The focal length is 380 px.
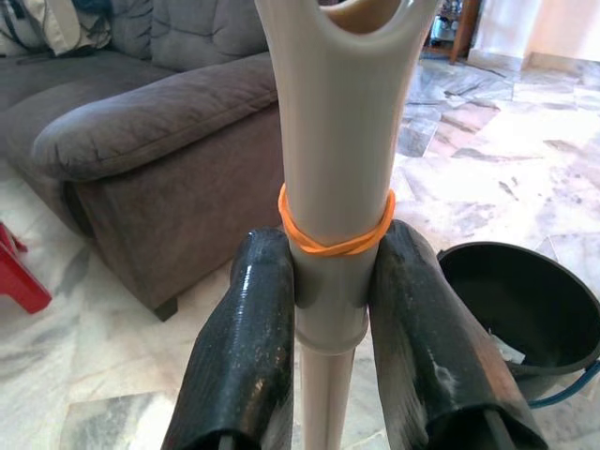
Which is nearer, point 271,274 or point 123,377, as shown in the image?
point 271,274

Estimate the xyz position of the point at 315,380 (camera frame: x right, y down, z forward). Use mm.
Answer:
(4, 48, 118)

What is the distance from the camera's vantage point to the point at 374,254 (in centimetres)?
7.9

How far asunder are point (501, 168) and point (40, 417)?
5.313 ft

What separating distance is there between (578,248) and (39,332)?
1.502 metres

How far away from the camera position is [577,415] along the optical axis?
2.541 feet

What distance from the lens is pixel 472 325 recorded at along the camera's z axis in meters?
0.061

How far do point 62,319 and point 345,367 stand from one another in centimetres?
108.7

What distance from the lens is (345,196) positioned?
67 mm

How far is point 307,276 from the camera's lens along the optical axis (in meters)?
0.085

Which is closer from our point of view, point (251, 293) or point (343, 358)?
point (251, 293)

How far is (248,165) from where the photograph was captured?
0.892 m

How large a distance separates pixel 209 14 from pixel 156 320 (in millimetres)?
833

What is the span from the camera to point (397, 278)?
0.071m

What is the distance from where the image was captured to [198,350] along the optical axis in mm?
60

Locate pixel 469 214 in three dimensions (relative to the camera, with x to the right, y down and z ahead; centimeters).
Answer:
(56.0, -2.9, 127.7)

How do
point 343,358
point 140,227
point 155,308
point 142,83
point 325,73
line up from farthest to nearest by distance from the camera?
point 142,83, point 155,308, point 140,227, point 343,358, point 325,73

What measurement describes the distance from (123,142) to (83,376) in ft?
1.838

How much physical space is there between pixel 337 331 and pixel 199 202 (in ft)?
2.561

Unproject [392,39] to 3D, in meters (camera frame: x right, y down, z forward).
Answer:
(0.013, -0.026, 0.055)

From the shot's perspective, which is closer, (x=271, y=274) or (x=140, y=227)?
(x=271, y=274)

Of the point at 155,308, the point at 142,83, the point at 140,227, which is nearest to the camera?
the point at 140,227

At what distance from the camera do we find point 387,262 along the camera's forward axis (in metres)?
0.077
